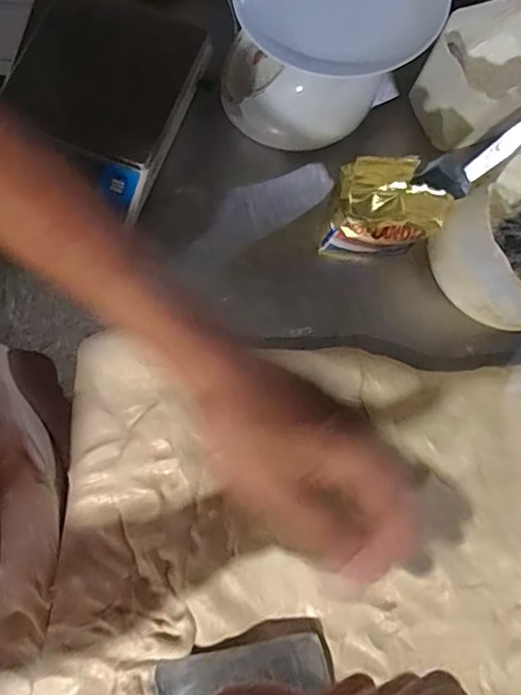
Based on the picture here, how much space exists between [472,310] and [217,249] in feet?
0.89

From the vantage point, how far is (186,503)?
1.812 feet

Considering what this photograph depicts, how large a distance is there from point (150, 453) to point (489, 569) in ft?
1.04

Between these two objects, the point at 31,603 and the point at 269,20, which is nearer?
the point at 269,20

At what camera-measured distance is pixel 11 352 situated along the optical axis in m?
0.58

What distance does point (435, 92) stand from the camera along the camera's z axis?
598 millimetres

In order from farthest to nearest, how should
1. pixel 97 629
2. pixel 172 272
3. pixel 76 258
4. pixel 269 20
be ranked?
pixel 172 272 → pixel 97 629 → pixel 269 20 → pixel 76 258

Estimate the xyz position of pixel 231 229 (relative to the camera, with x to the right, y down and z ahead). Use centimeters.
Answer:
(-3.5, -13.6, 61.6)

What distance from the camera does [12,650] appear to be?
1.745 ft

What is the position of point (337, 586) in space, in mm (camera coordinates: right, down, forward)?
(62, 202, 567)

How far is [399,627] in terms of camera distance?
57.1 centimetres

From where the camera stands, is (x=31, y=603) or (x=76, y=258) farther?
(x=31, y=603)

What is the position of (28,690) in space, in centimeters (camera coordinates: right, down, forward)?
(-20.5, 28.6, 53.1)

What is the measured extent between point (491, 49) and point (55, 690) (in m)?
0.78

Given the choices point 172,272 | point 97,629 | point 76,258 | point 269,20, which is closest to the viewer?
point 76,258

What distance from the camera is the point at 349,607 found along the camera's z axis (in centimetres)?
56.9

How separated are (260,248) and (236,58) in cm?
23.4

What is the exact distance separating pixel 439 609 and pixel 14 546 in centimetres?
38.4

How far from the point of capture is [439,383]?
1.959 feet

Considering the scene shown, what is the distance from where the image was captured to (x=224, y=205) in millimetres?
617

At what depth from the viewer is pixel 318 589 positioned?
567 millimetres

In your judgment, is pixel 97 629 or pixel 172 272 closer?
pixel 97 629

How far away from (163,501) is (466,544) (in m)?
0.28
